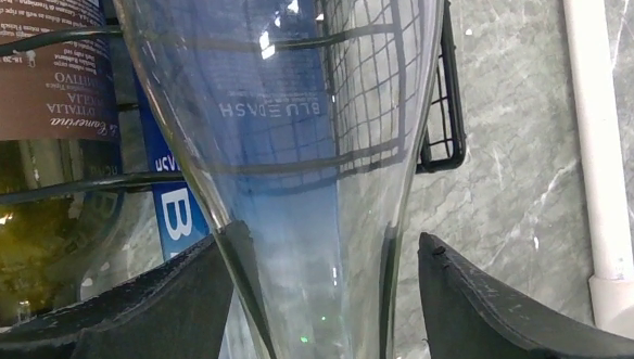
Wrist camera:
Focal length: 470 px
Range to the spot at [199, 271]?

The spot at [199, 271] sits about 113 mm away.

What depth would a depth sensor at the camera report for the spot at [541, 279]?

About 320 mm.

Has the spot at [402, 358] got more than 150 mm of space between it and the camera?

yes

